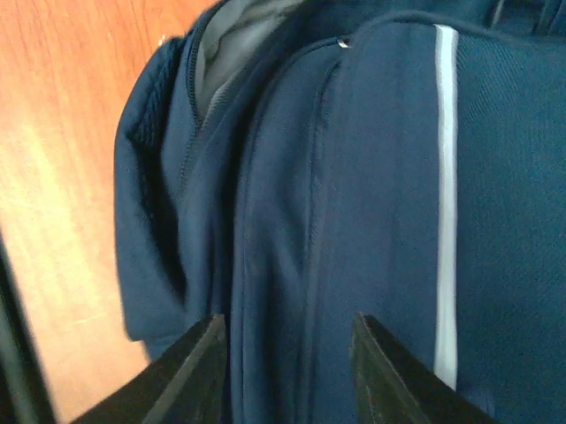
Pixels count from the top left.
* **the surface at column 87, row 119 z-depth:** 217 millimetres
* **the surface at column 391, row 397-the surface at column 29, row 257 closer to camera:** the surface at column 391, row 397
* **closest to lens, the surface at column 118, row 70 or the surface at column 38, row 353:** the surface at column 38, row 353
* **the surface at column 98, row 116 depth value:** 219 millimetres
